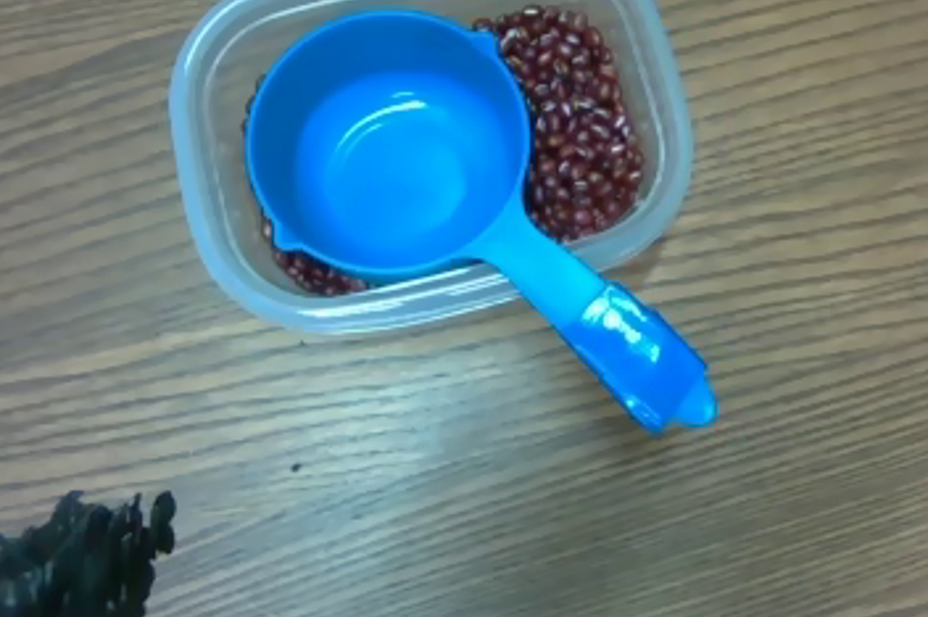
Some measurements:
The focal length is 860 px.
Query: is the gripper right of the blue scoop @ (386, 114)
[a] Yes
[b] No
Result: a
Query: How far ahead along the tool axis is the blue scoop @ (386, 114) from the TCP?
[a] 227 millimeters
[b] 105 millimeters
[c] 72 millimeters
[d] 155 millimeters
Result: a
